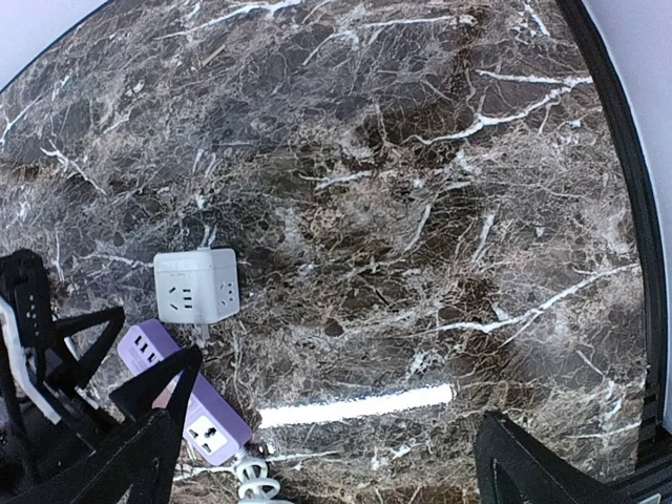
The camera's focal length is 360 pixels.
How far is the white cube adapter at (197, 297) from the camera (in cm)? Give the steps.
Real span ≈ 5.6 cm
Edge pixels: (194, 251), (199, 324)
Span in the image = √((199 − 194)² + (324 − 251)²) = 73 px
Distance = focal length × real span / span in the image = 360 × 5.6 / 73 = 27.6 cm
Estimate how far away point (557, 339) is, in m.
0.262
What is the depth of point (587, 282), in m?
0.255
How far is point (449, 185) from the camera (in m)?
0.278
